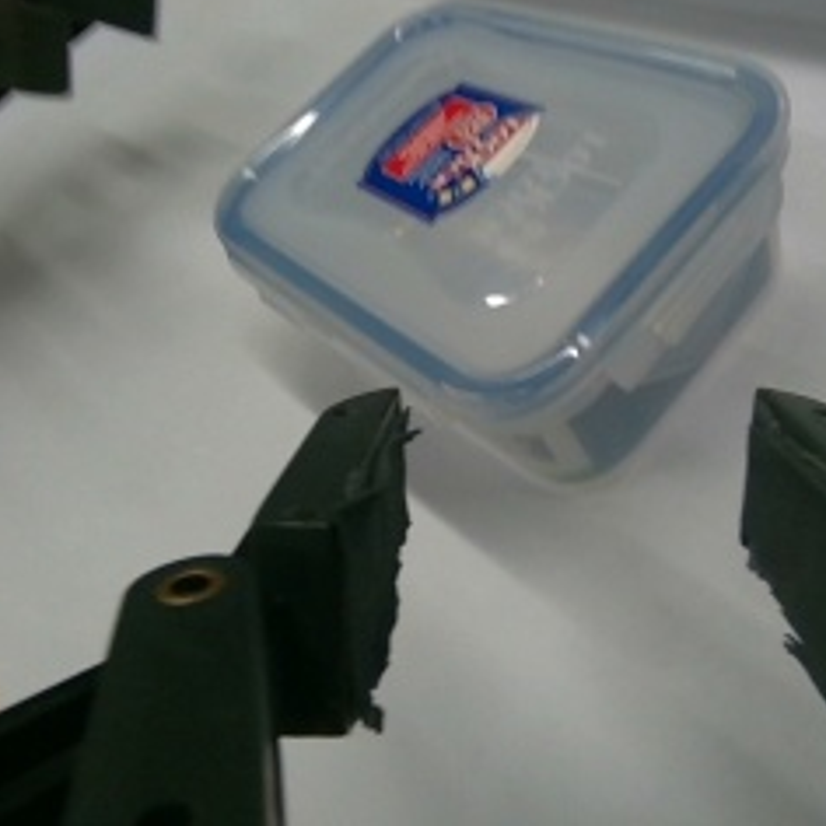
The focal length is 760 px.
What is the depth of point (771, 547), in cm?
9.4
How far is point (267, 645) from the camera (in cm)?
6.7
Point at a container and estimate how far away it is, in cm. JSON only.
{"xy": [509, 225], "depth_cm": 15.0}
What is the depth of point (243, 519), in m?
0.207
